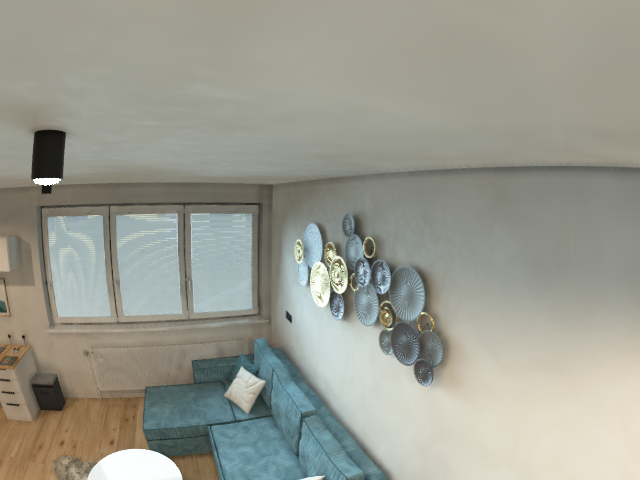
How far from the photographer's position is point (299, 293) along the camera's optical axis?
116.54 inches

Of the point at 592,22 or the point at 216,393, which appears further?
the point at 216,393

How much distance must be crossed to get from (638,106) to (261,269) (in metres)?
3.739

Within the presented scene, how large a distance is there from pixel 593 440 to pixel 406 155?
3.953ft

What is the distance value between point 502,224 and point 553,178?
273 mm

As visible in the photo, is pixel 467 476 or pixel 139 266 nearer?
pixel 467 476

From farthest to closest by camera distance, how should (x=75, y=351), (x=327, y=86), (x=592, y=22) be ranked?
(x=75, y=351) > (x=327, y=86) > (x=592, y=22)

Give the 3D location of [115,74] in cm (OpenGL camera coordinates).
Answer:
(-26.9, 21.8, -31.9)

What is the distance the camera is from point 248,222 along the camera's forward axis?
3699 millimetres

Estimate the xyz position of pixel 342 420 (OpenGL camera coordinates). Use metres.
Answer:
(0.177, -1.416, -2.219)

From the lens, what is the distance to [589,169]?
28.46 inches

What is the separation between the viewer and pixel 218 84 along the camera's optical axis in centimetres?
40.6

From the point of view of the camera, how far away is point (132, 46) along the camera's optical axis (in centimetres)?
25.5

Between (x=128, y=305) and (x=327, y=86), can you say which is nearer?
(x=327, y=86)

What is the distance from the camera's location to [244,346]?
3663 millimetres

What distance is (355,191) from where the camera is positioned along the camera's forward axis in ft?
6.627

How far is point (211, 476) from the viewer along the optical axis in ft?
7.274

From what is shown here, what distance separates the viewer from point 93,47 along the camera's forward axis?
0.236 meters

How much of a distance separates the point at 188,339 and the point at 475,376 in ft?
10.699

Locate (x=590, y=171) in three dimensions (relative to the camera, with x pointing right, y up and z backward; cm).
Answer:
(83.9, 21.3, -72.0)

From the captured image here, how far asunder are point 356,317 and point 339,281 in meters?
0.276

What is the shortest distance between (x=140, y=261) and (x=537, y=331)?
11.918 feet

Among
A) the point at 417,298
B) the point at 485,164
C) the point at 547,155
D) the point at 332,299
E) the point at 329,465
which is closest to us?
the point at 547,155
